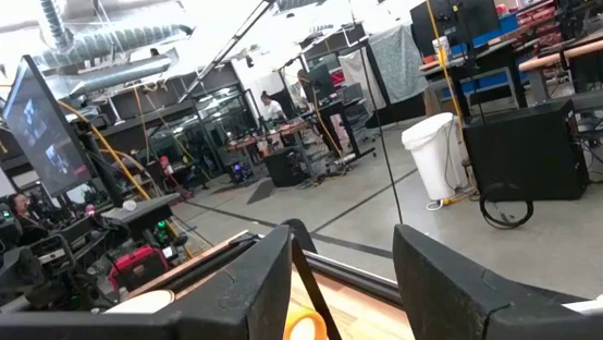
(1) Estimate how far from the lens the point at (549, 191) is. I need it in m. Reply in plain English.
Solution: Depth: 2.10 m.
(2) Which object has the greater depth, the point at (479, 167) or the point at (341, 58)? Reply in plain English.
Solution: Looks like the point at (341, 58).
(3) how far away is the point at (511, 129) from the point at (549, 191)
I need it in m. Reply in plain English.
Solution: My estimate is 0.45 m.
